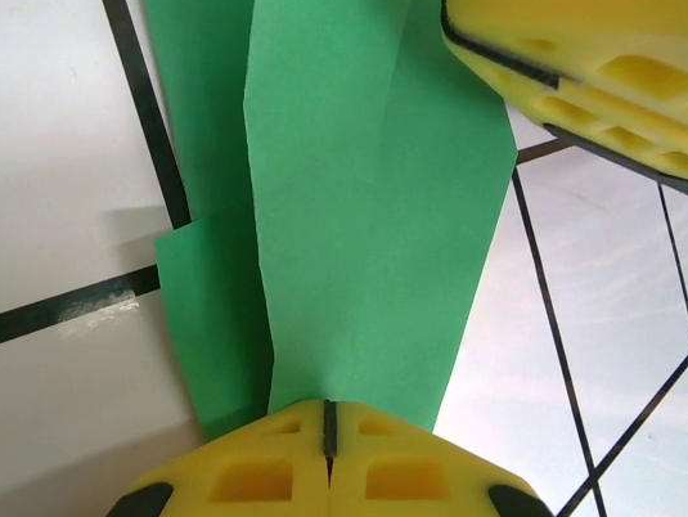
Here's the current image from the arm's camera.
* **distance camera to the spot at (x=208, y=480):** 6.6 centimeters.
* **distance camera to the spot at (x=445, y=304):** 12.2 centimeters.
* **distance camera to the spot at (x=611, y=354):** 17.4 centimeters.
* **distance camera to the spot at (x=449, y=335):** 12.2 centimeters.
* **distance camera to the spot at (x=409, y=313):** 11.4 centimeters.
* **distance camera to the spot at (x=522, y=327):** 14.4 centimeters.
